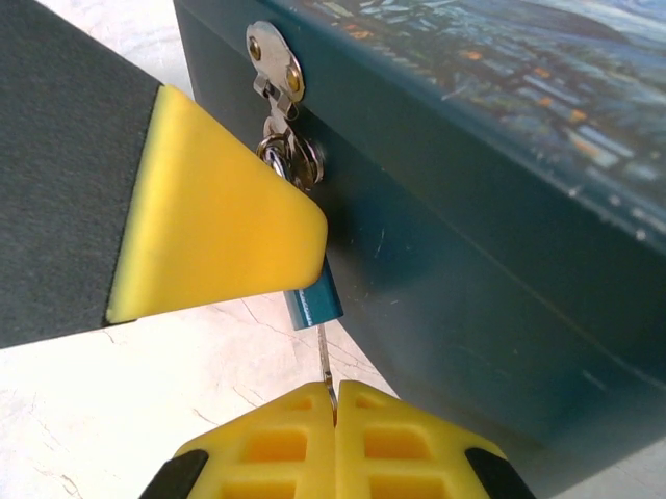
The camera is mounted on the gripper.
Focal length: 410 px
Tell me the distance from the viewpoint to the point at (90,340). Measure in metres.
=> From the lens, the point at (90,340) is about 0.229 metres away.
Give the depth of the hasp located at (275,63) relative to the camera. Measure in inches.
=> From the lens, the hasp located at (275,63) is about 3.6 inches away.
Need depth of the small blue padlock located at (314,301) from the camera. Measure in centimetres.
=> From where the picture was taken, the small blue padlock located at (314,301) is about 9.4 centimetres away.
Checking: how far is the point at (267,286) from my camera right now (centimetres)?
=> The point at (267,286) has a depth from the camera of 8.0 centimetres.
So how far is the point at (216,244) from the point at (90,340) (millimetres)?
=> The estimated distance from the point at (90,340) to the point at (216,244) is 204 millimetres.
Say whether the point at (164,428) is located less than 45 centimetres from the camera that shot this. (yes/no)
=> Yes
